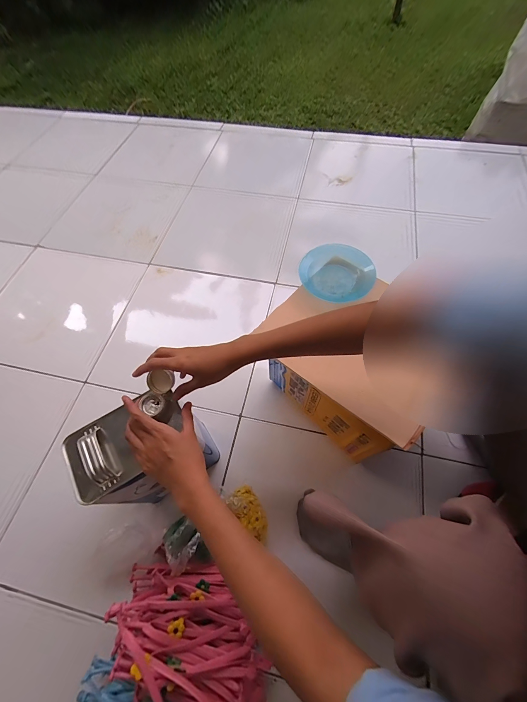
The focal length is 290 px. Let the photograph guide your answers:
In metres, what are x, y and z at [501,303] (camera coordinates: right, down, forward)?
(0.943, -0.189, 1.136)

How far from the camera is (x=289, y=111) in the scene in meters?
1.617

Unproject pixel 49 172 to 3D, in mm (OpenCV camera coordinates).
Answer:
(-844, -705, 1132)

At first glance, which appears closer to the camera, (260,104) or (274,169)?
(274,169)

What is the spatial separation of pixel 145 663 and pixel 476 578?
0.429 metres

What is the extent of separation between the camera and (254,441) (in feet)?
2.076

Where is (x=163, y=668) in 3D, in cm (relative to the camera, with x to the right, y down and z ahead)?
(-13.1, 41.7, 37.7)

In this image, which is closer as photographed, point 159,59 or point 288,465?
point 288,465

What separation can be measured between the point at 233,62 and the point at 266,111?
2.186ft

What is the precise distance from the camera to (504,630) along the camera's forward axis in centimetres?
17.7

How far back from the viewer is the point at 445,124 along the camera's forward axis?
1.551m

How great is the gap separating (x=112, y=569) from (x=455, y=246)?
143.4cm

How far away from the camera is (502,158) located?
1036 mm

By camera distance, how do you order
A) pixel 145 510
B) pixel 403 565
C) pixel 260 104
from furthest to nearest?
pixel 260 104 → pixel 145 510 → pixel 403 565

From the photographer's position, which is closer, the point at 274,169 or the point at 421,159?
the point at 421,159

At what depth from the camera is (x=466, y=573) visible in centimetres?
19.8

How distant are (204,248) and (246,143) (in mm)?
485

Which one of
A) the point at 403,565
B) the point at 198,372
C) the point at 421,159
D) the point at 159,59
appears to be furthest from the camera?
the point at 159,59

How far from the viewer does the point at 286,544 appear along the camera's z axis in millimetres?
541

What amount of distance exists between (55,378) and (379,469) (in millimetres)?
780

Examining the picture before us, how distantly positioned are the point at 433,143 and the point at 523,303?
2.318ft

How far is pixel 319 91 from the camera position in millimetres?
1809

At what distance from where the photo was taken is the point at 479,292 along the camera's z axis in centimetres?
114.1
